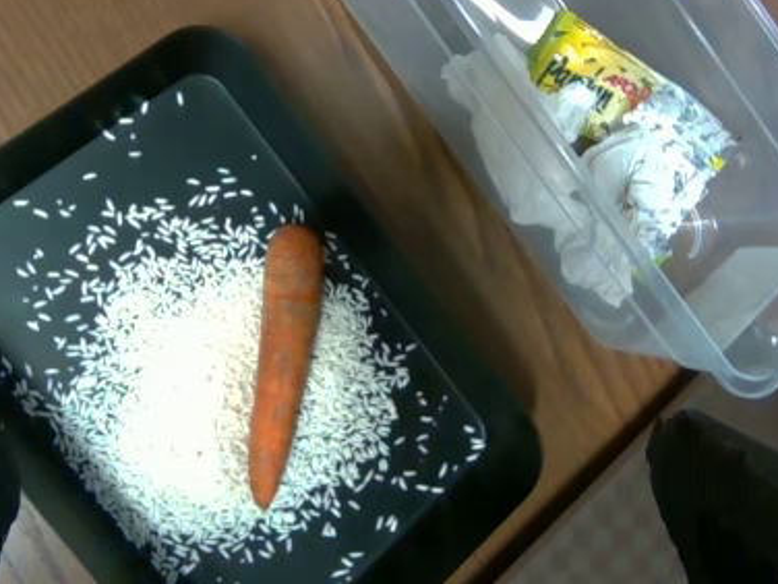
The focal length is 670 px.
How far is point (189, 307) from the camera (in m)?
0.32
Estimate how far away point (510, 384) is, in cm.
36.2
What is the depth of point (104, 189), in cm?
32.1
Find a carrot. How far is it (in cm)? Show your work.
Position in the image: (294, 259)
Edges: (274, 494), (298, 226)
Size in the image = √((298 − 274)² + (494 − 226)²) = 269 px
Actual size ≈ 12.5 cm
Depth = focal length × actual size / size in the image = 670 × 12.5 / 269 = 31.1 cm
